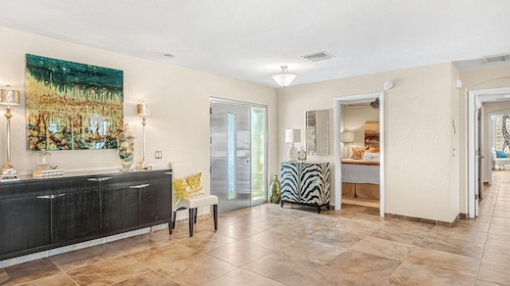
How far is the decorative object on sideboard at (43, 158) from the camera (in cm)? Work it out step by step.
Edge pixels: (43, 148), (43, 170)
Actual size ≈ 24.8 cm
Size in pixels = 170 − 148 = 22 px
Focal length ≈ 300 px
Depth = focal length × actual size / size in pixels = 300 × 24.8 / 22 = 338.2 cm
